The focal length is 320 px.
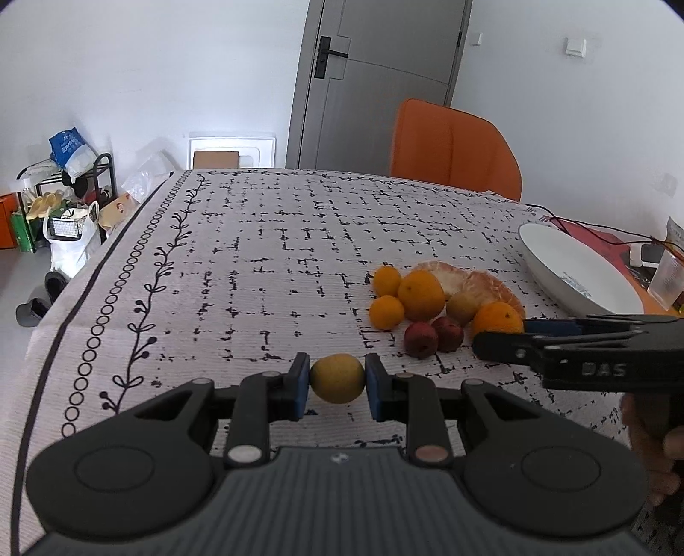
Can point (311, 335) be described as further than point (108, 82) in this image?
No

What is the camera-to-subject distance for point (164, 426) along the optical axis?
0.064m

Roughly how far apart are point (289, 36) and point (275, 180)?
1.260 metres

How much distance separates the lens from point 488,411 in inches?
2.88

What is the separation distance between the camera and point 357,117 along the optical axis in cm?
143.7

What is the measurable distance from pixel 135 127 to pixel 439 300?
1.677m

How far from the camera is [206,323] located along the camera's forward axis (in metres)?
0.187

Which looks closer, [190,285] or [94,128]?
[190,285]

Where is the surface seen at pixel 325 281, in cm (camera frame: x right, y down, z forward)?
(-1.1, -0.4, 24.2)

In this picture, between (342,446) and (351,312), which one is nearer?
(342,446)

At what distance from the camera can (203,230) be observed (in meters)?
0.279

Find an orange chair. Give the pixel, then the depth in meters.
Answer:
[453, 150], 0.750 meters

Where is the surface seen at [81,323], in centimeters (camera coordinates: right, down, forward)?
(-17.1, 2.4, 16.0)

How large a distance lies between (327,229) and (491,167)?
0.694m

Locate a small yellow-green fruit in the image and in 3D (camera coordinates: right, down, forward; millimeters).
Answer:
[337, 377], at (-1, 37, 128)

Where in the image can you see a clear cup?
[665,278]

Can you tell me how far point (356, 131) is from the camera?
1.481m

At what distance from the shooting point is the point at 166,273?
218 millimetres

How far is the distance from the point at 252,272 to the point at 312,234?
8.2 centimetres

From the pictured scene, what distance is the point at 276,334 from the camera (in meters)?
0.191
